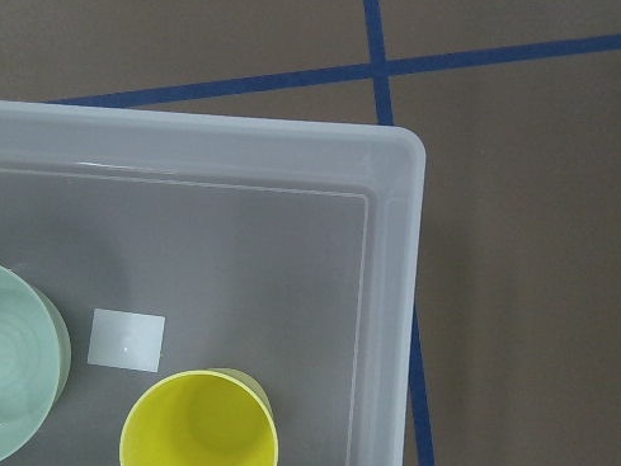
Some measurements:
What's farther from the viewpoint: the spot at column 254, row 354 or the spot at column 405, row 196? the spot at column 254, row 354
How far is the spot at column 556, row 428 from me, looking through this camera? 36.3 centimetres
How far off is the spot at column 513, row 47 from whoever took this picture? 38.8 centimetres
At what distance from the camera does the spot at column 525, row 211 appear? 37.7 centimetres
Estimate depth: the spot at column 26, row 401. 36.5 centimetres
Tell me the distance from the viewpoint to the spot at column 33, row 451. 36.4 centimetres
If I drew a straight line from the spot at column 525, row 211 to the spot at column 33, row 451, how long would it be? 34.6 centimetres
